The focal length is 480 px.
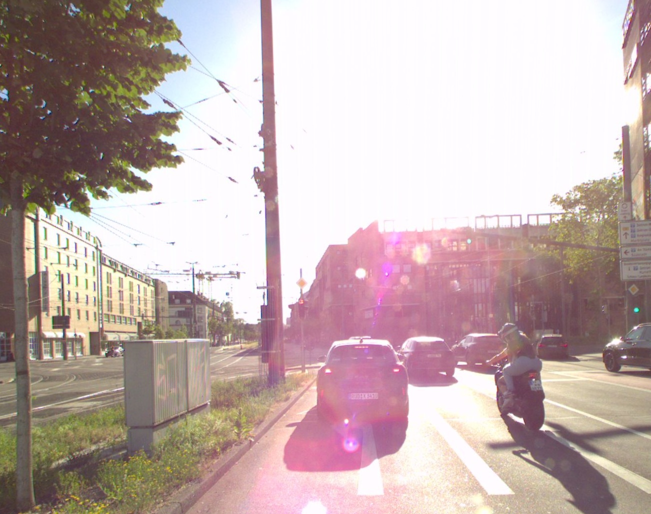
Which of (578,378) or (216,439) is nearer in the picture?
(216,439)

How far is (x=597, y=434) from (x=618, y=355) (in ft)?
40.6

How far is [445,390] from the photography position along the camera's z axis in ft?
40.8

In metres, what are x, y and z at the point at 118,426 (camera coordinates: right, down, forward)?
(-3.49, 2.87, 8.22)

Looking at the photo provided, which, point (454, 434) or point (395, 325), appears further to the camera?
point (395, 325)

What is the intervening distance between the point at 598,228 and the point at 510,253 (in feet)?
114

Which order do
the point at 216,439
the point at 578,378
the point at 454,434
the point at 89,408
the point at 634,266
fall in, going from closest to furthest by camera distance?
the point at 216,439 → the point at 454,434 → the point at 89,408 → the point at 578,378 → the point at 634,266

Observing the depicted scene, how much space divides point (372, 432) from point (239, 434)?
203 cm

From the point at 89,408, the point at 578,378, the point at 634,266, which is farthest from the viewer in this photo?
the point at 634,266

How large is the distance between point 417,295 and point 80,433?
71867 millimetres

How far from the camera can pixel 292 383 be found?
14.4 m

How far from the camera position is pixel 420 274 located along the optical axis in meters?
77.2

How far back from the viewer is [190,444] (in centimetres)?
636

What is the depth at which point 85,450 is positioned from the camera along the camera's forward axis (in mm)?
6192

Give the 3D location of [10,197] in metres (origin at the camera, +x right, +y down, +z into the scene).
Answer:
(-2.71, -0.46, 4.62)

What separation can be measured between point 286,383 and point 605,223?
129 feet

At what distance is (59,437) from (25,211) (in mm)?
5119

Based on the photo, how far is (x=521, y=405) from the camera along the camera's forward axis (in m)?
7.31

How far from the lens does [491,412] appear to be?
8.75 m

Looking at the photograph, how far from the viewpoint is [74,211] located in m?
4.76

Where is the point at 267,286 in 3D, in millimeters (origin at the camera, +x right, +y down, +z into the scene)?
(-1588, 907, 13947)

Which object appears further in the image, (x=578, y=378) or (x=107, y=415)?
(x=578, y=378)

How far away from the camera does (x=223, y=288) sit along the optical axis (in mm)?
44269
